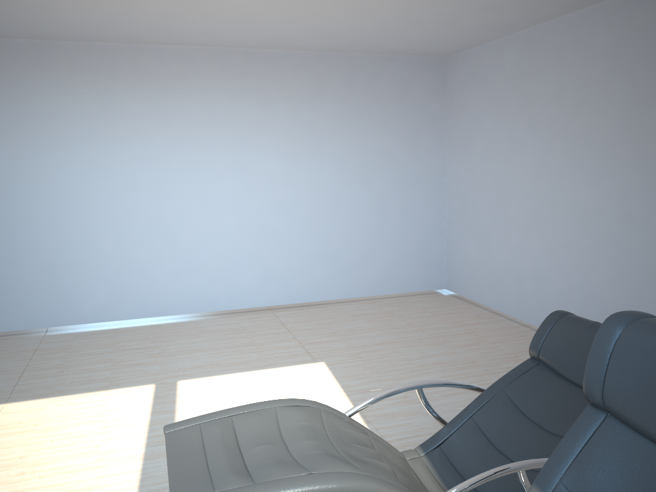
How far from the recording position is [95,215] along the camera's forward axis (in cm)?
594

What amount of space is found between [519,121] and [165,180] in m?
3.73

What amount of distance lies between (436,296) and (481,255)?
918 millimetres

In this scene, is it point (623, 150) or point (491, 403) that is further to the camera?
point (623, 150)

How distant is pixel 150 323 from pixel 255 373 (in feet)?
6.62

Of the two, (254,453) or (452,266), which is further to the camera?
(452,266)

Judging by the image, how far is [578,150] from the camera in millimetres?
4949

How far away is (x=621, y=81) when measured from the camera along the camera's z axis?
447 cm

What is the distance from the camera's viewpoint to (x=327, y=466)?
1.88m

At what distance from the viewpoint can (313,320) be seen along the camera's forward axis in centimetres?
616

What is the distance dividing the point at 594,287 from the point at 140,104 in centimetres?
474

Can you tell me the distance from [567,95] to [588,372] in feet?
13.2

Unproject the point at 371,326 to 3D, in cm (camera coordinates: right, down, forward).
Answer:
(45, 84, 590)

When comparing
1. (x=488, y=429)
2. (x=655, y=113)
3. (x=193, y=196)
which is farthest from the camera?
(x=193, y=196)

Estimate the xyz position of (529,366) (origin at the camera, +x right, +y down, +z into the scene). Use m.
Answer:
(0.97, 0.58, 2.74)

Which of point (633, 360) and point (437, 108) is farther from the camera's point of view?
point (437, 108)

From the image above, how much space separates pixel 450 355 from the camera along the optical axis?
4.98m

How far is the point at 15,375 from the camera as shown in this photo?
4.70 m

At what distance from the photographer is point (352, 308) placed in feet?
21.8

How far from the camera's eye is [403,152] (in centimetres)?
692

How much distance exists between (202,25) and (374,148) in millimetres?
2504

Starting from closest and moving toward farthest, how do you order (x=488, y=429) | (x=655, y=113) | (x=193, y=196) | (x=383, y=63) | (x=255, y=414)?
1. (x=255, y=414)
2. (x=488, y=429)
3. (x=655, y=113)
4. (x=193, y=196)
5. (x=383, y=63)

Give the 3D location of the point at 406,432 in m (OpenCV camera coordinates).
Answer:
(0.50, 1.18, 3.59)
